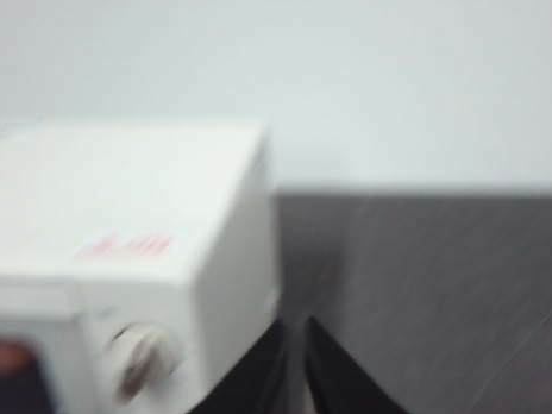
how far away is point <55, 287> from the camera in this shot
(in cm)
28.2 cm.

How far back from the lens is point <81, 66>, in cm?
70.6 cm.

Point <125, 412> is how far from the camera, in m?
0.324 m.

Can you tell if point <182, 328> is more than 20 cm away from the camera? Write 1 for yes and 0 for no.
1

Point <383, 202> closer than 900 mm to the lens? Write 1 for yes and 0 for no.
1

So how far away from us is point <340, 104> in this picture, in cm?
67.7 cm.

